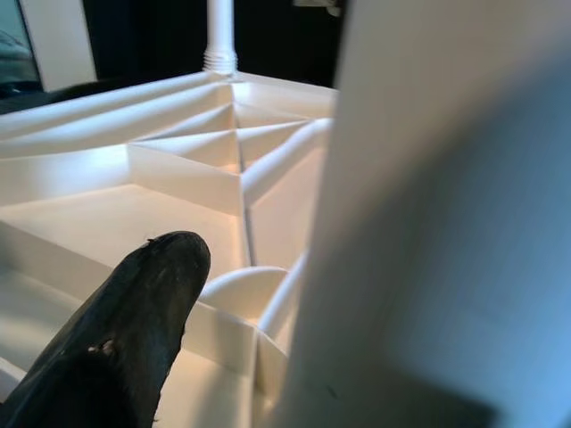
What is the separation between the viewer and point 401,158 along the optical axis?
0.098 metres

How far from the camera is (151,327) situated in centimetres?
6.7

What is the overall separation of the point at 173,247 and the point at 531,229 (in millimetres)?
79

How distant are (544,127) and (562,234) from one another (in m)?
0.023

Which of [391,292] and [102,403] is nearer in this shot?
[102,403]

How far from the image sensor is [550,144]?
7.4 centimetres

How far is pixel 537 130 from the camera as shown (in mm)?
75

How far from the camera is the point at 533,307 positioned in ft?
0.235

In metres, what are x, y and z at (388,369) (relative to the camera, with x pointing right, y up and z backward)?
(0.025, -0.039, -0.088)

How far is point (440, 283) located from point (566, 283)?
0.085 feet

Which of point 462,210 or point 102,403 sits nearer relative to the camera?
point 102,403

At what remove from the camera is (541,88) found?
0.077 m

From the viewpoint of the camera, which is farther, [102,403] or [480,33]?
[480,33]

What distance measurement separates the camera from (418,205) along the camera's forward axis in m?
0.095

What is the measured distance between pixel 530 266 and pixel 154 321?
3.07 inches

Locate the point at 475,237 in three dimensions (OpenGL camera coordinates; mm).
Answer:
(44, -7, -84)

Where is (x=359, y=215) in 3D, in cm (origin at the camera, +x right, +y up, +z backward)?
(1.8, -0.2, -8.7)

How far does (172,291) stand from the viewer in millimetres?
77

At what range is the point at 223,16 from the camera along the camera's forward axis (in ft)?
1.498

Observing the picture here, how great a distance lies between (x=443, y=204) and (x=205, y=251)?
6.6 centimetres

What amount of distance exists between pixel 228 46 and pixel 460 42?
444 mm
